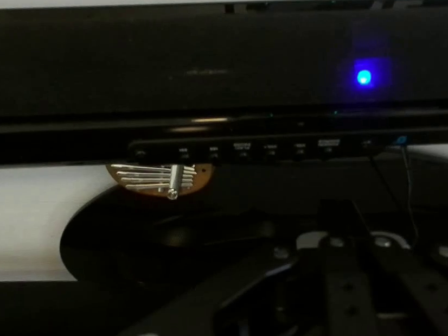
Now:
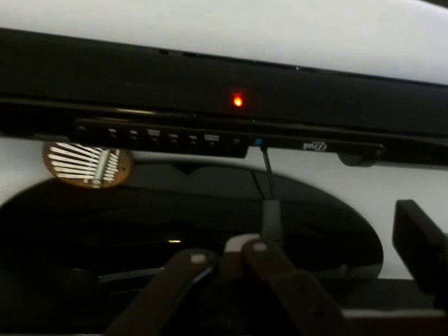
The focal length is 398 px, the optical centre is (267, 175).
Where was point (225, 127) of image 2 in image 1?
[349, 126]
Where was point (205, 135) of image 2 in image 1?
[319, 141]
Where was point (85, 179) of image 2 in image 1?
[159, 188]
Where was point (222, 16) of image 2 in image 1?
out of view
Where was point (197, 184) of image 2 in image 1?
[295, 171]
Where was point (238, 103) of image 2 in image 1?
[364, 81]
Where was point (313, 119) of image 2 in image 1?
out of view
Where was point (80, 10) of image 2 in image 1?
out of view
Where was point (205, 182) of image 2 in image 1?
[306, 168]
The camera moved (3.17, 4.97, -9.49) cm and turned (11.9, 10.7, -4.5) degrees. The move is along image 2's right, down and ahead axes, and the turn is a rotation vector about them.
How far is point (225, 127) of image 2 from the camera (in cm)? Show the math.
In image 1: (349, 126)
Lens distortion: small
With the camera's turn undone = (349, 126) rotated by (-11.9, -10.7, 4.5) degrees = (274, 213)
Parallax in y = 213 - 127 = 86 px
Pixels from centre = 213 - 175 = 38 px
Depth = (focal length · move down - pixels from centre · move ahead) / parallax = (398 · 4.97 - 38 · (-9.49)) / 86 = (1978.06 - (-360.62)) / 86 = 2338.68 / 86 = 27.2 cm
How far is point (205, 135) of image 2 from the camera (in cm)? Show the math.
In image 1: (319, 141)
Lens distortion: small
With the camera's turn undone = (319, 141) rotated by (-11.9, -10.7, 4.5) degrees = (243, 225)
Parallax in y = 225 - 135 = 90 px
Pixels from centre = 225 - 175 = 50 px
Depth = (focal length · move down - pixels from centre · move ahead) / parallax = (398 · 4.97 - 50 · (-9.49)) / 90 = (1978.06 - (-474.5)) / 90 = 2452.56 / 90 = 27.3 cm
